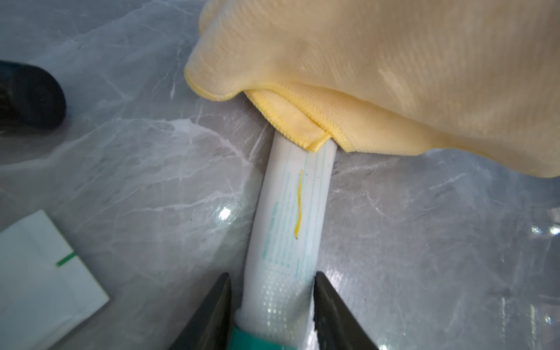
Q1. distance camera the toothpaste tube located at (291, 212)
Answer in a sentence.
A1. That's 3.9in.

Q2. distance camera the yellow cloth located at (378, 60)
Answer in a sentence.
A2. That's 2.8in.

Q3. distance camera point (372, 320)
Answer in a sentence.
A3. That's 4.4in.

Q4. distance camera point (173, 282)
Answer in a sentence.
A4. That's 3.7in.

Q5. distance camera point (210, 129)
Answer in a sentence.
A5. That's 4.9in.

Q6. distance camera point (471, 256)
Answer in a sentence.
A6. That's 5.9in.

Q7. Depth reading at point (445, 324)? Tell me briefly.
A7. Approximately 4.9in.

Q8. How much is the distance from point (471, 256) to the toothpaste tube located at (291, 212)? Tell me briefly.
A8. Close to 6.2in.

